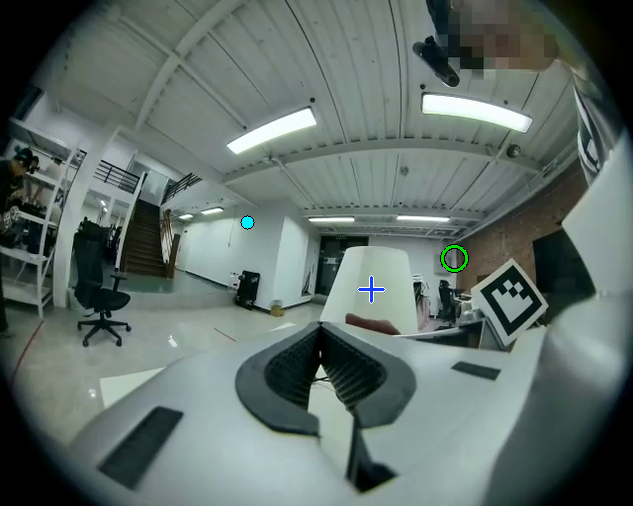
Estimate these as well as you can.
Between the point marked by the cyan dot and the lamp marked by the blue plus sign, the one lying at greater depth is the point marked by the cyan dot.
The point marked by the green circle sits 3.60 metres from the camera.
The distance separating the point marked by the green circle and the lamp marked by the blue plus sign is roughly 5.29 metres.
